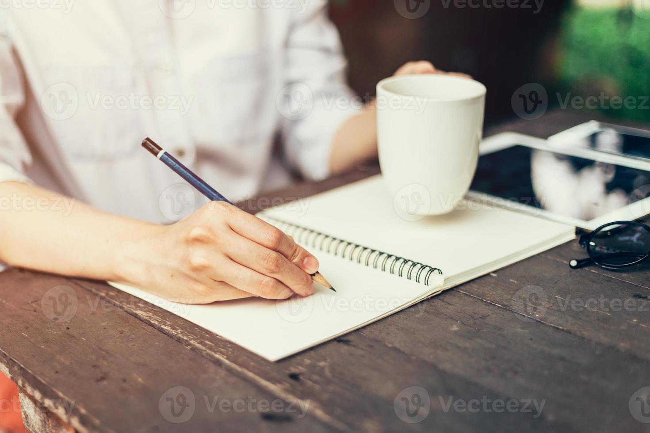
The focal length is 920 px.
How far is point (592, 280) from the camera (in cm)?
59.7
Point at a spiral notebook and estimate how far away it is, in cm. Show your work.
Position in the image: (368, 267)
Endpoints: (117, 286), (572, 228)
Apparent size = √((572 − 117)² + (286 − 228)²) = 459 px
Physical size ≈ 31.1 cm
Depth = focal length × physical size ÷ apparent size = 920 × 31.1 ÷ 459 = 62.3 cm
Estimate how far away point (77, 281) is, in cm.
62.5
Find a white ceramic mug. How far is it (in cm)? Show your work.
Position in the image: (428, 139)
Endpoints: (423, 215), (433, 74)
Apparent size = √((433 − 423)² + (215 − 74)²) = 141 px
Physical size ≈ 9.8 cm
Depth = focal length × physical size ÷ apparent size = 920 × 9.8 ÷ 141 = 63.9 cm
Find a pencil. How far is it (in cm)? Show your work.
Position in the image: (202, 186)
Endpoints: (143, 139), (334, 290)
Apparent size = √((334 − 143)² + (290 − 139)²) = 243 px
Physical size ≈ 16.3 cm
Depth = focal length × physical size ÷ apparent size = 920 × 16.3 ÷ 243 = 61.7 cm
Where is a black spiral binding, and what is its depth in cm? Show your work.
Position in the image: (356, 250)
Endpoints: (262, 217), (441, 275)
Apparent size = √((441 − 262)² + (275 − 217)²) = 188 px
Physical size ≈ 12.8 cm
Depth = focal length × physical size ÷ apparent size = 920 × 12.8 ÷ 188 = 62.6 cm
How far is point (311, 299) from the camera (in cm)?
58.2
